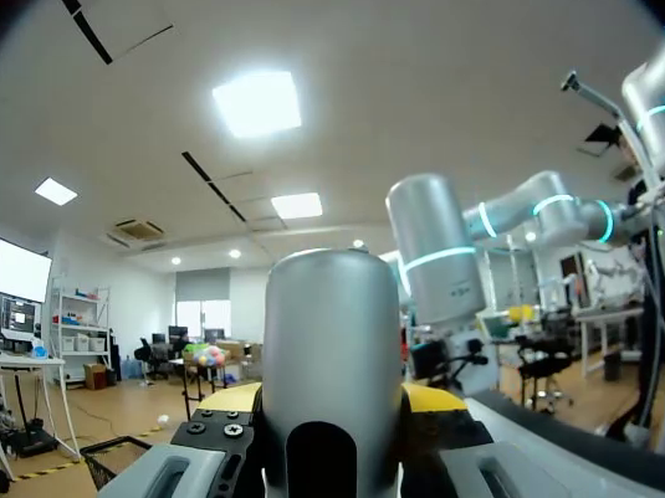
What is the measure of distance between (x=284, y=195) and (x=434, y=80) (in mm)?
2202

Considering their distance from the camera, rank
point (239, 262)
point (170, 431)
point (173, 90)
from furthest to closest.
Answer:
point (239, 262), point (170, 431), point (173, 90)

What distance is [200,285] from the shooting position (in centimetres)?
518.2

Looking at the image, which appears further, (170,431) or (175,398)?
(175,398)

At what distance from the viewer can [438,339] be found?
293mm

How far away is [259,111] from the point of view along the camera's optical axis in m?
1.780

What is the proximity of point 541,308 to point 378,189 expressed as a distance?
3776 mm

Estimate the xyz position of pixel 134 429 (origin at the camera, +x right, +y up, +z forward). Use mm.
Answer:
(-1903, -1632, 1505)

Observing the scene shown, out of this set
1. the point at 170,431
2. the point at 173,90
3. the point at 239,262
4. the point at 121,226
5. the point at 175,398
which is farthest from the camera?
the point at 239,262

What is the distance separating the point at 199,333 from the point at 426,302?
5.652m

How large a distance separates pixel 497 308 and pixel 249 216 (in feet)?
16.247

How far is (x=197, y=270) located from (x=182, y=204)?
2.743 m

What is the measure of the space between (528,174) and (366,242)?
3034 mm

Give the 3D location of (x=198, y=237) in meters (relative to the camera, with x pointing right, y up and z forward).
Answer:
(-2.310, 0.233, 4.135)

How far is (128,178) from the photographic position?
7.260ft

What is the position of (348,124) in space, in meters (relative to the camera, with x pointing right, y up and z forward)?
(0.137, 1.105, 2.149)

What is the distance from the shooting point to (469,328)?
27.2 centimetres

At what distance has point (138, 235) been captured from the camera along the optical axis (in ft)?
11.742

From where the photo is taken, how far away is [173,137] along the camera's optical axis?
75.12 inches

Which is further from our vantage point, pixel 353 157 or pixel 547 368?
pixel 353 157

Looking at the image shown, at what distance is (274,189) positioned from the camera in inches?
120.95

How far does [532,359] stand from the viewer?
182.9 centimetres

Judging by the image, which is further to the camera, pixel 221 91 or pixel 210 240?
pixel 210 240
